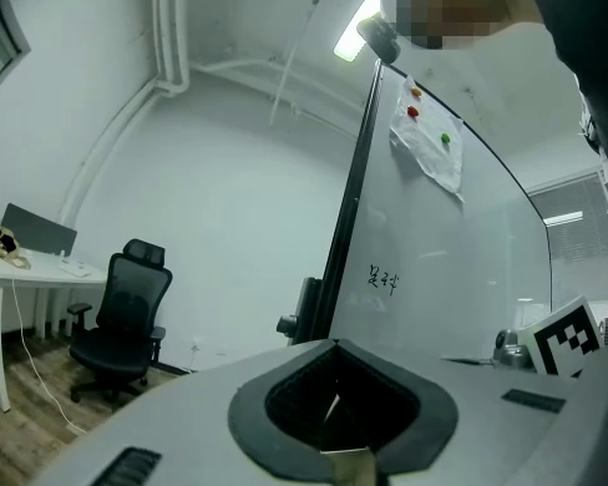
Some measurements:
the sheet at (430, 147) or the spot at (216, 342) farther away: The spot at (216, 342)
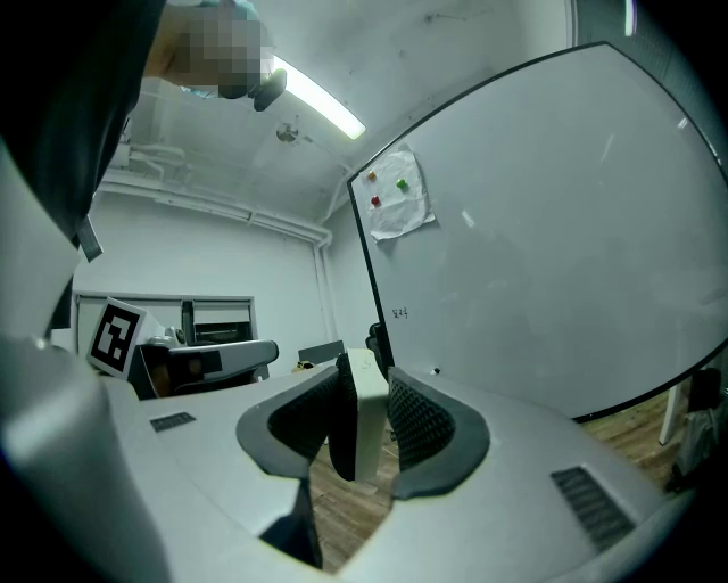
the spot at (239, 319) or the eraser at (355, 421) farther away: The spot at (239, 319)
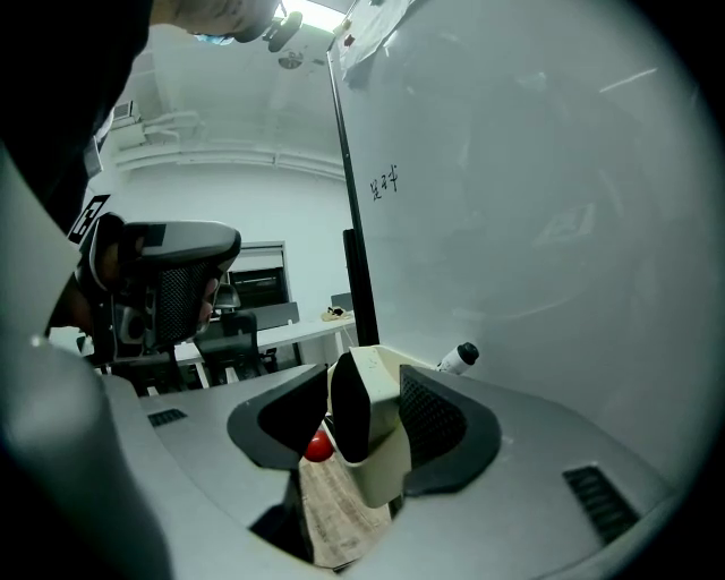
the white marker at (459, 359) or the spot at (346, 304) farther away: The spot at (346, 304)
